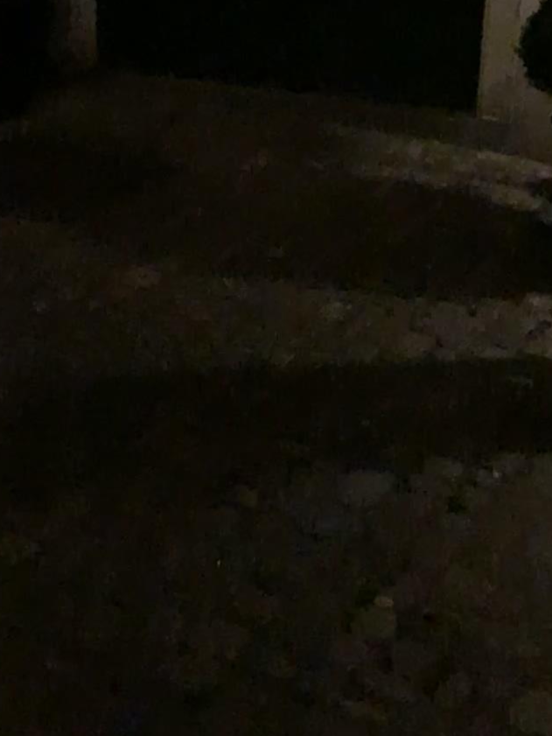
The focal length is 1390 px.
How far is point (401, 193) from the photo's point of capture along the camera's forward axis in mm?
4948

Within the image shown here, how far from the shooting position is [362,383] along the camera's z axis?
11.6 feet

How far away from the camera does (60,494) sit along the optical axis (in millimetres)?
2932

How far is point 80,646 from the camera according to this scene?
245cm

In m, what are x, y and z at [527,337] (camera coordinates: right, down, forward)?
(0.70, -0.08, 3.85)

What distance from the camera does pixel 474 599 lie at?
267cm

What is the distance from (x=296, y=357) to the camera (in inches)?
144

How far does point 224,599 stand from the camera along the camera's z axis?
262 cm

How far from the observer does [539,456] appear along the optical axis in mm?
3264

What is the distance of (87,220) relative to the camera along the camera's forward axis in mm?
4509

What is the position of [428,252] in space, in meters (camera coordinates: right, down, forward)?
(0.49, -0.37, 4.41)
